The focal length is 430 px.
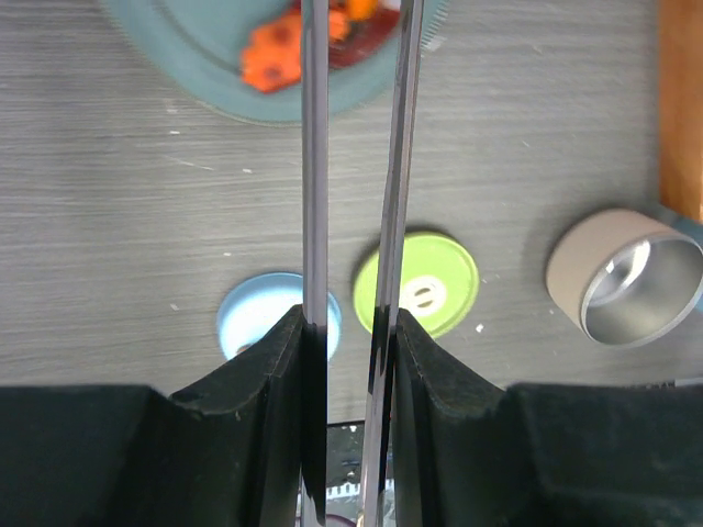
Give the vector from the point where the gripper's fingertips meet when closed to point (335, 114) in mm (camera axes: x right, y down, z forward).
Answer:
(-10, -128, 166)

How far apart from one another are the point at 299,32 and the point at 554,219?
0.897 feet

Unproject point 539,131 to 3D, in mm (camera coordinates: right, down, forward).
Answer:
(153, -110, 350)

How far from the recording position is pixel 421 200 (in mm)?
362

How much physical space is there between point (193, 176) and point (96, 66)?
90 millimetres

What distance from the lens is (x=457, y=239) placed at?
387 mm

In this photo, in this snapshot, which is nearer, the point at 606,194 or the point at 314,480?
the point at 314,480

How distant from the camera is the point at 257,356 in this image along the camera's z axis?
0.318ft

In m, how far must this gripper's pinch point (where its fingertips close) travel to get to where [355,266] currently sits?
0.233

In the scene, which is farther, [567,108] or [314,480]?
[567,108]

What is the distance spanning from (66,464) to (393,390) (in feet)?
0.268

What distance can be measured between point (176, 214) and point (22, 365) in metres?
0.203

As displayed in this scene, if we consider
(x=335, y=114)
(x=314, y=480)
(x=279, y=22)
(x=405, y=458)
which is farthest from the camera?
(x=335, y=114)

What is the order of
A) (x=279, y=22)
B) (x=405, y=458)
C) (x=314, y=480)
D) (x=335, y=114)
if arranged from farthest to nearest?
(x=335, y=114), (x=279, y=22), (x=314, y=480), (x=405, y=458)

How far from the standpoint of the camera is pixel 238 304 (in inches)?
14.13

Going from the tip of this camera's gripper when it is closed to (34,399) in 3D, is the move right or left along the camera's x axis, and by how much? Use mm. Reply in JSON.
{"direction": "left", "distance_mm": 23}

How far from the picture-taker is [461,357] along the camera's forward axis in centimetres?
46.0

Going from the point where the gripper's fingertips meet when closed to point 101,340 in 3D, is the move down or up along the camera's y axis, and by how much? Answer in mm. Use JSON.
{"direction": "down", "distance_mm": 49}

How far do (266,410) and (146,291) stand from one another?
0.332 meters

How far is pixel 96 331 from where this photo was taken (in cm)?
36.9

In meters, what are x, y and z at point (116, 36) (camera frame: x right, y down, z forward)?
(-0.149, -0.145, 0.270)

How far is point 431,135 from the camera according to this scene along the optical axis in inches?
13.24

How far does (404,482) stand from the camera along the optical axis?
84 millimetres

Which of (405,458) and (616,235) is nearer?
(405,458)

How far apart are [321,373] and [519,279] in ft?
1.157

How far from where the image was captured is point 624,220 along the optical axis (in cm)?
37.1

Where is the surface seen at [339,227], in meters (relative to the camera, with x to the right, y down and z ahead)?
(-0.010, -0.031, 0.361)
